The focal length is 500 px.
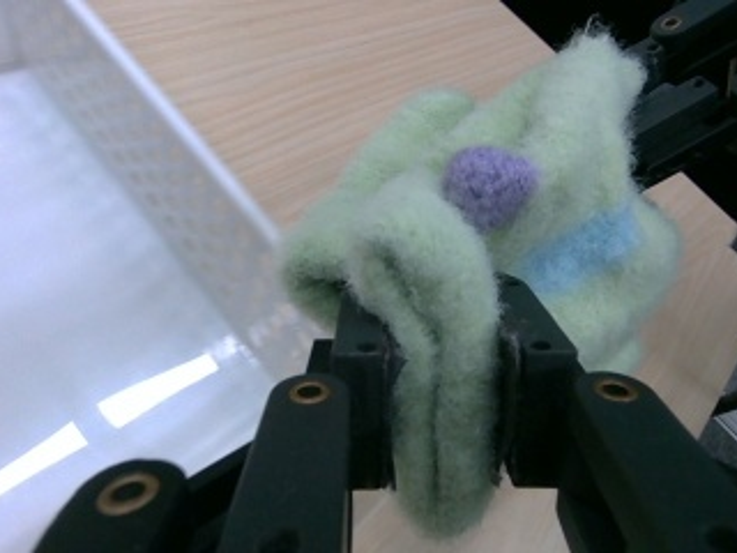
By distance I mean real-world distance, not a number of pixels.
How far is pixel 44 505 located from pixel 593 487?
209 mm

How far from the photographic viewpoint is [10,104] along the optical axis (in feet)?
0.903

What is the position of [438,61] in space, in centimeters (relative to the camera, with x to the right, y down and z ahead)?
(6.0, -18.2, 41.9)

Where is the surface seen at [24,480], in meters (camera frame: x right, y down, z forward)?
(-0.131, 0.078, 0.196)

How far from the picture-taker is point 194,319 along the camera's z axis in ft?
0.810

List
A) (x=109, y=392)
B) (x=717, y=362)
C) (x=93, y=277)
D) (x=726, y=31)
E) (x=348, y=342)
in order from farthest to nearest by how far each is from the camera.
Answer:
(x=717, y=362) → (x=93, y=277) → (x=109, y=392) → (x=726, y=31) → (x=348, y=342)

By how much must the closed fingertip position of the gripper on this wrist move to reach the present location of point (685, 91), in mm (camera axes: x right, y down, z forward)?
(65, -54, 9)

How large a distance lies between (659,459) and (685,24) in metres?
0.133

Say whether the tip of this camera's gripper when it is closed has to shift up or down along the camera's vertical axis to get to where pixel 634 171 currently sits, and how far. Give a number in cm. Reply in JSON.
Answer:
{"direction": "up", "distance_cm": 3.5}

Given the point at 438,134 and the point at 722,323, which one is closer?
the point at 438,134

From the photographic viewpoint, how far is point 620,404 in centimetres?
6.2

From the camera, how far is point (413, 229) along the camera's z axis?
0.076m

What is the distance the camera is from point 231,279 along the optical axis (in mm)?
226

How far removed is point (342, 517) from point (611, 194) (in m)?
0.079

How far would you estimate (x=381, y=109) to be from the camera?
0.364m

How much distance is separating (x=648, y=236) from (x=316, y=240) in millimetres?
71

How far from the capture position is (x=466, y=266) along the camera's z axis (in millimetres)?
77

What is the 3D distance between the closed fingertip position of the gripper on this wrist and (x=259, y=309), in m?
0.124

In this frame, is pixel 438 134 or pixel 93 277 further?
pixel 93 277

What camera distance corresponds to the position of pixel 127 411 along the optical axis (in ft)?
0.715

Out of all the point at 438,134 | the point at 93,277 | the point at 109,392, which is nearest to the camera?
the point at 438,134

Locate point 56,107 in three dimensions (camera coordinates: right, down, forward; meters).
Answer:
(-0.172, -0.093, 0.282)

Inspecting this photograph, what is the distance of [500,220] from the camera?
86mm

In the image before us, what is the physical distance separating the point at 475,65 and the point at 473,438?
417mm

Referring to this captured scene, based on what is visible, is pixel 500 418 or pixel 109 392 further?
pixel 109 392

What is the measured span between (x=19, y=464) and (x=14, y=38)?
0.222 meters

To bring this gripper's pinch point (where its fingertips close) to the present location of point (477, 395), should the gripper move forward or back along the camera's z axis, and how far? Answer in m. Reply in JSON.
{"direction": "back", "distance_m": 0.032}
